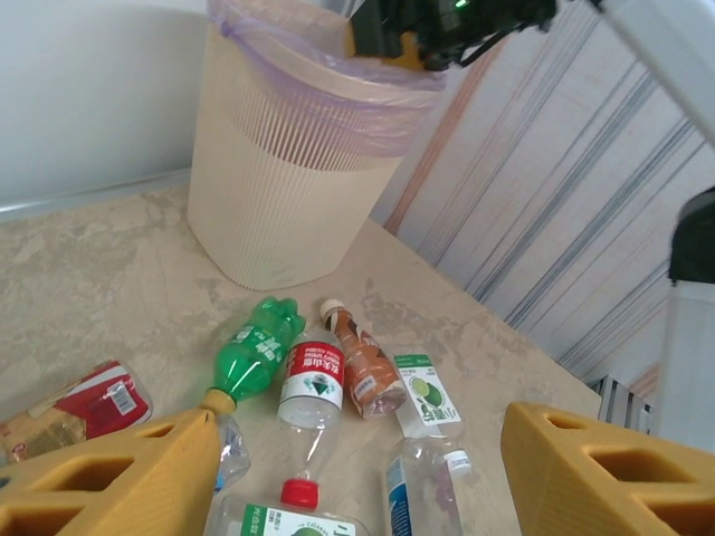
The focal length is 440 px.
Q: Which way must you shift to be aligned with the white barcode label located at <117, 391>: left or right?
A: Left
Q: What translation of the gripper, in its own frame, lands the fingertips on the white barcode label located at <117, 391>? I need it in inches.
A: 7.3 in to the left, 6.5 in down, 7.5 in forward
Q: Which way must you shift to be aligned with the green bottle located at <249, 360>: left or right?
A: Left
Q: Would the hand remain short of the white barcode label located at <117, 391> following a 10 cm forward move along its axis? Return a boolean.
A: True
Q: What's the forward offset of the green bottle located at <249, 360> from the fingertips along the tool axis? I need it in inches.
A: 10.6 in
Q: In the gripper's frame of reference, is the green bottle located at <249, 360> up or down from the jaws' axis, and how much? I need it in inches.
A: 7.7 in down
